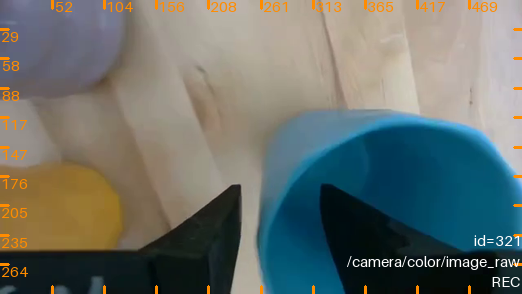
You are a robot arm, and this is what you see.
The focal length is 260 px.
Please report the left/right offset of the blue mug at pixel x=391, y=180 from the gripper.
Right by 2.2 inches.
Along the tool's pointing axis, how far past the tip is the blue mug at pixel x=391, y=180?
0.9 inches.
